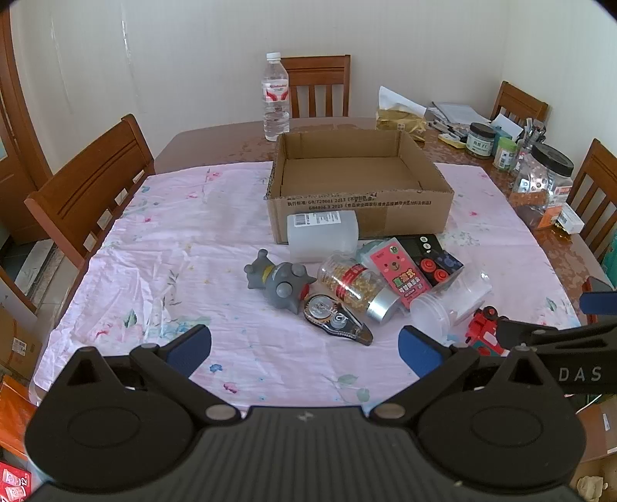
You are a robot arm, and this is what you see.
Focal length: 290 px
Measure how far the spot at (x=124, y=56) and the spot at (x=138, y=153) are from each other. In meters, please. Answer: 0.992 m
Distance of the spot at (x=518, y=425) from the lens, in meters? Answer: 0.043 m
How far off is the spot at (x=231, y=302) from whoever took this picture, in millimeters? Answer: 335 mm
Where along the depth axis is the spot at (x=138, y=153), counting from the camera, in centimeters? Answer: 62.7 cm
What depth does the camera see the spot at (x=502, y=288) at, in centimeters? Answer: 32.7 cm
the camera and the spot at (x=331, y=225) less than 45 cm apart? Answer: Yes
